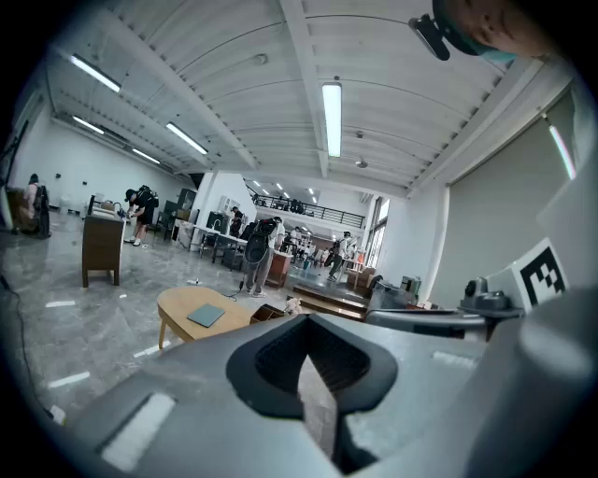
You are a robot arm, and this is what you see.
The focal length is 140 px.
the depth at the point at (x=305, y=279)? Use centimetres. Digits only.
327.0
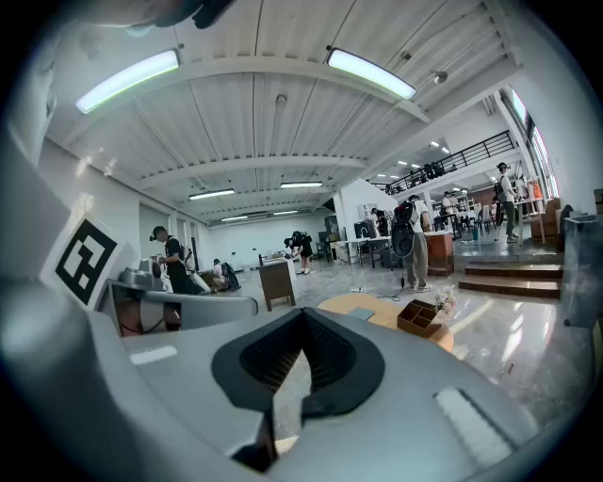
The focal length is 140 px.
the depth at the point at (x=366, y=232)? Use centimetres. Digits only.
420.5
